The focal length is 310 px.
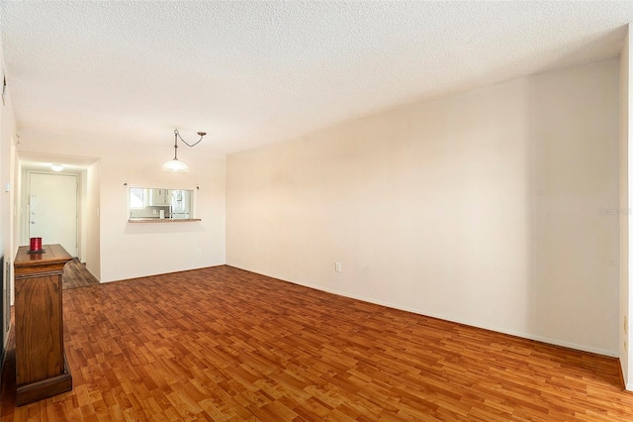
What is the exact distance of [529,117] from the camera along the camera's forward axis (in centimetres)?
288

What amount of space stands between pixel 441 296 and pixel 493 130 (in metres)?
1.84

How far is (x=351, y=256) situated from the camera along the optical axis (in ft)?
14.3

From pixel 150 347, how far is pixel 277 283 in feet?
8.46

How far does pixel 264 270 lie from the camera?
19.1 feet

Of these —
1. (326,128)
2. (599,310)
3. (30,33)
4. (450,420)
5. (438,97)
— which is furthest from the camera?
(326,128)

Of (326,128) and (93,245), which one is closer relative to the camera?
(326,128)

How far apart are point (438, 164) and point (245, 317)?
280cm

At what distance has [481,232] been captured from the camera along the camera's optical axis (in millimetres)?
3152

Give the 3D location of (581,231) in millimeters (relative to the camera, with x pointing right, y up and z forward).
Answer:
(2272, -174, 2631)

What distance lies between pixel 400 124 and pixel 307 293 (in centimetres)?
271

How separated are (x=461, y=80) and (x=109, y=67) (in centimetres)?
320

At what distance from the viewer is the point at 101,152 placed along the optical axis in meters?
5.21

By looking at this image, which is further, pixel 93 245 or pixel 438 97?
pixel 93 245

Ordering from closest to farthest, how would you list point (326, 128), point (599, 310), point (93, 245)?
1. point (599, 310)
2. point (326, 128)
3. point (93, 245)

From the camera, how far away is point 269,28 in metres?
2.07

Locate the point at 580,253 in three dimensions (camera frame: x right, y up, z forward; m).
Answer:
(2.27, -0.36, 2.64)

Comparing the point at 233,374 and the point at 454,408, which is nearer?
the point at 454,408

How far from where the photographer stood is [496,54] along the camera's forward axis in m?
2.48

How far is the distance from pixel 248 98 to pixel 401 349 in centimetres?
295

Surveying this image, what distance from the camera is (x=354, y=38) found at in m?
2.19

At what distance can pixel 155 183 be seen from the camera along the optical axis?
580 centimetres

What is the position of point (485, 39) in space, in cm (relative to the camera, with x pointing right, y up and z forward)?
(123, 125, 223)
